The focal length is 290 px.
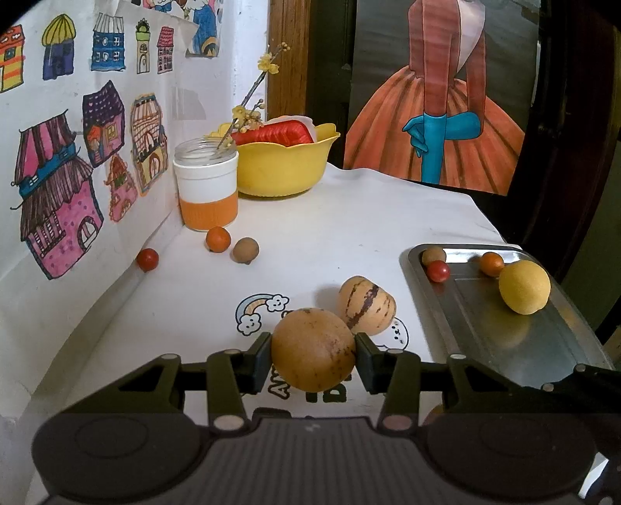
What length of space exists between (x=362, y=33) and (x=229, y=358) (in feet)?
2.65

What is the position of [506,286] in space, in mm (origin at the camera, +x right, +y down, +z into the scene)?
(203, 17, 253)

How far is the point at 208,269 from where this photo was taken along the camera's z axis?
0.30 m

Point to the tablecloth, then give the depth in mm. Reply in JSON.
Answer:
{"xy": [349, 218], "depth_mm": 406}

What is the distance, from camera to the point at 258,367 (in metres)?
0.11

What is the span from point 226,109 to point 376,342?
0.49 metres

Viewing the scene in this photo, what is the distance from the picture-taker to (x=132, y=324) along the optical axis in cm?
22.4

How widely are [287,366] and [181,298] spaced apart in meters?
0.17

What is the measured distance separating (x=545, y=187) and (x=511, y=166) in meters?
0.17

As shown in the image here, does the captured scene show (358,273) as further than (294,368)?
Yes

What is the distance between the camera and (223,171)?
0.31 metres

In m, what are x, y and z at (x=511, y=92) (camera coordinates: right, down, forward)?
(0.616, -0.550, 0.604)

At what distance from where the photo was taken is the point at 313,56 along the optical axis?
52.4cm

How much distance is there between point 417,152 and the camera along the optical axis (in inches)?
30.01

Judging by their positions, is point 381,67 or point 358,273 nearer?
point 358,273

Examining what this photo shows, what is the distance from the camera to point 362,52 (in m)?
0.59

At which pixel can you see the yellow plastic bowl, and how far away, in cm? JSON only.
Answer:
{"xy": [283, 167], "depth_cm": 38.0}

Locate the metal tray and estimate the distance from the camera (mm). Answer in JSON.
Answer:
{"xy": [505, 334], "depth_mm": 235}

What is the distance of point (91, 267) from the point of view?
18.4cm

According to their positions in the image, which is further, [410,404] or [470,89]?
[470,89]
